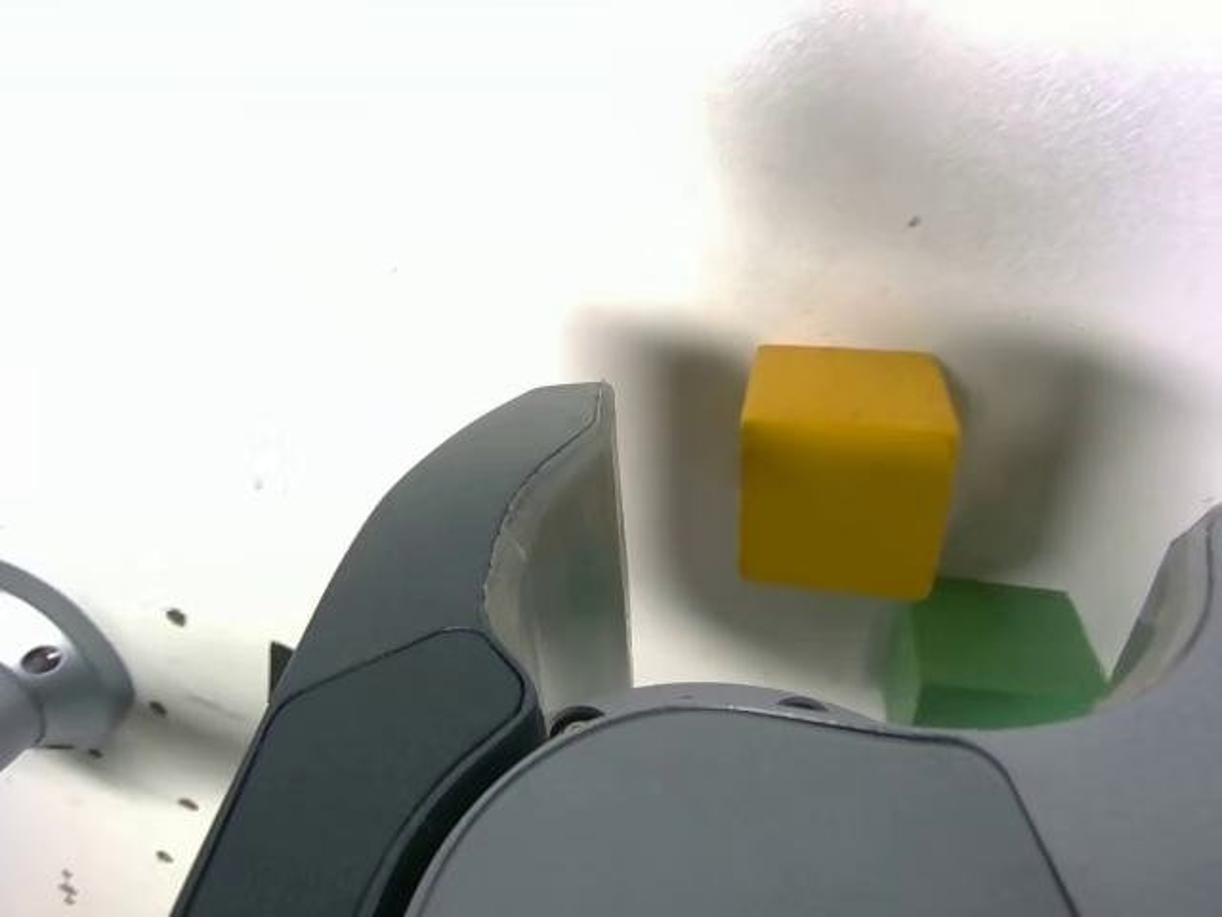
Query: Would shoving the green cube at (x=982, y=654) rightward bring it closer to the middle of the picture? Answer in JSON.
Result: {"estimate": "no"}
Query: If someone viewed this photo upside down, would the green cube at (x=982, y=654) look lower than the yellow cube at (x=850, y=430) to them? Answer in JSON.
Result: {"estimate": "no"}
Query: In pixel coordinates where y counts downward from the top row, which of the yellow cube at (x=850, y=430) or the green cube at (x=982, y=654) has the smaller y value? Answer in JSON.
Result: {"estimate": "the yellow cube"}
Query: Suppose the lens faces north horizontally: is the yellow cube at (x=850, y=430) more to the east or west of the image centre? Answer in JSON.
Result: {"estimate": "east"}
